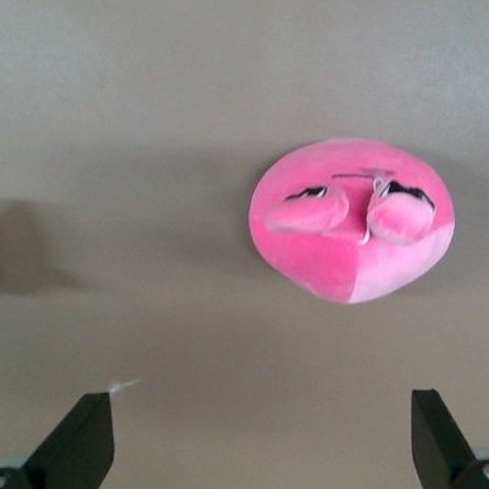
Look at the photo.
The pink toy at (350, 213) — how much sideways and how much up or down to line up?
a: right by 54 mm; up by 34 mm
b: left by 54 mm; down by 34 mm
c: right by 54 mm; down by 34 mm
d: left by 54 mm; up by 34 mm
a
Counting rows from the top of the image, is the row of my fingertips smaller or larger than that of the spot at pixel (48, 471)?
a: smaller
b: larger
a
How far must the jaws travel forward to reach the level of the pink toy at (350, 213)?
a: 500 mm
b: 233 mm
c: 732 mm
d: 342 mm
b
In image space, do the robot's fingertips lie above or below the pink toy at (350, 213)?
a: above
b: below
b
